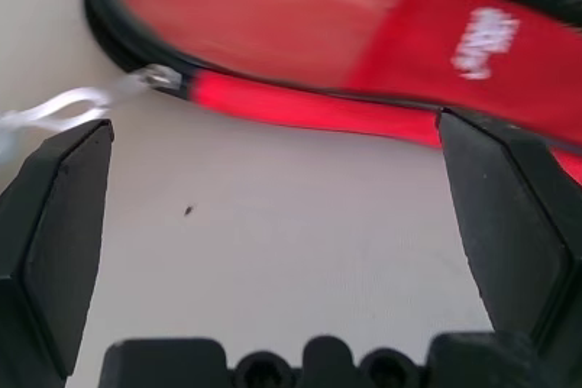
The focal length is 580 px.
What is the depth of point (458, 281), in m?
0.199
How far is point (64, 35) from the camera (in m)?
0.277
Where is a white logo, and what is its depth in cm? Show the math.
Location: (491, 29)
Opposite edges: (463, 35), (503, 53)
Span in the image = √((503 - 463)² + (53 - 35)²) = 44 px
Physical span ≈ 1.7 cm
Distance = focal length × physical span / span in the image = 580 × 1.7 / 44 = 22.4 cm
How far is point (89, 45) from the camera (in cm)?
27.2
